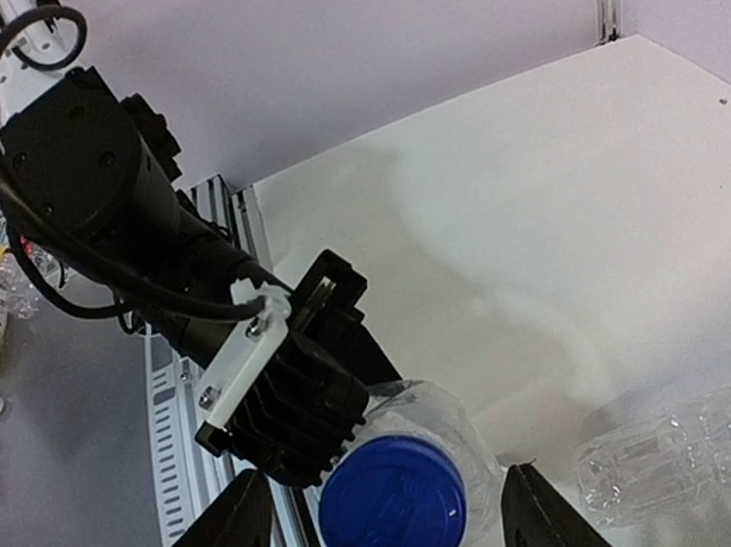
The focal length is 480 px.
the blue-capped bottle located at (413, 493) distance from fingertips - 1.3 cm
